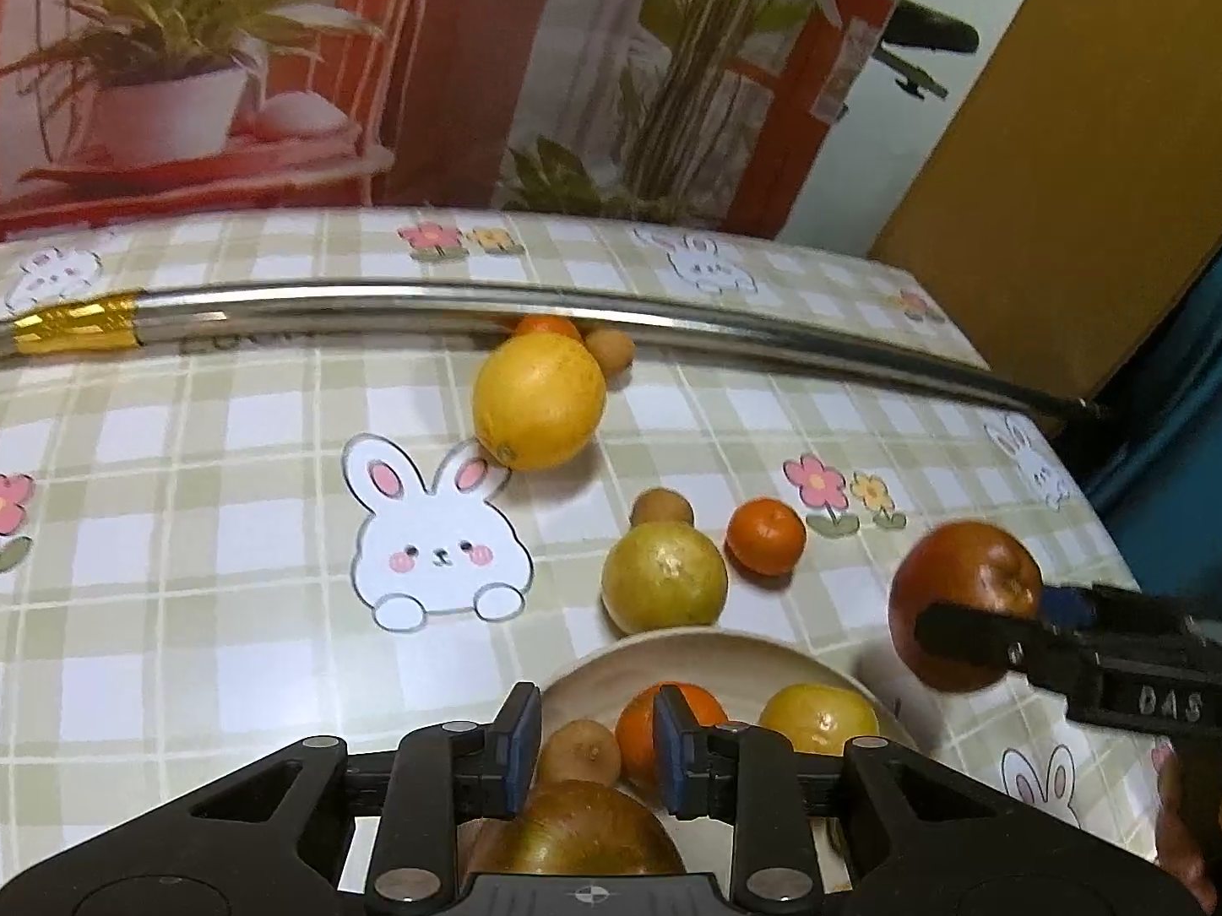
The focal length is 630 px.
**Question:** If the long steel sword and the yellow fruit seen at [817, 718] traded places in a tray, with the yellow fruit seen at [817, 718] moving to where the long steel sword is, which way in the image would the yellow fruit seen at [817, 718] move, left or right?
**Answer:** left

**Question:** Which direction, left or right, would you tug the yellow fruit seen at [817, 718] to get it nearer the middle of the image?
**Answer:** left

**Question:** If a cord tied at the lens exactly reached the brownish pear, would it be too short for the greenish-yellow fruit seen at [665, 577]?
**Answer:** yes

